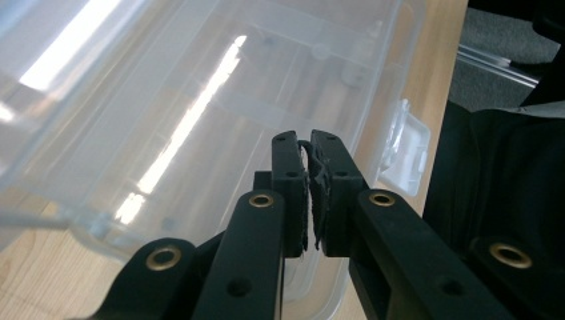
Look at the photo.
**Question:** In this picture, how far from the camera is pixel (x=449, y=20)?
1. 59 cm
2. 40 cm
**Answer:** 2

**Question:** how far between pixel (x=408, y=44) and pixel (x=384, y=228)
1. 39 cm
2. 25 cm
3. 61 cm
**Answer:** 1

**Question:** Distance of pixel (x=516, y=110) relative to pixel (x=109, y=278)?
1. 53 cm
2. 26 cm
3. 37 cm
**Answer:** 1

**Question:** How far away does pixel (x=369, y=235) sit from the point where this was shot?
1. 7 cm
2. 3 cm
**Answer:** 1

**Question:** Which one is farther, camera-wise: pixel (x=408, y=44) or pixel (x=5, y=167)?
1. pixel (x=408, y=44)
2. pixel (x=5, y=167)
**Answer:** 1

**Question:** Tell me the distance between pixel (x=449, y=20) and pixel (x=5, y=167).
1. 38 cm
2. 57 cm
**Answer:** 2

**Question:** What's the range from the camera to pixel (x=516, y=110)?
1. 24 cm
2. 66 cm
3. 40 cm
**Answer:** 3

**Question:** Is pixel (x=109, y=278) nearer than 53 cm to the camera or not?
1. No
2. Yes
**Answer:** 2

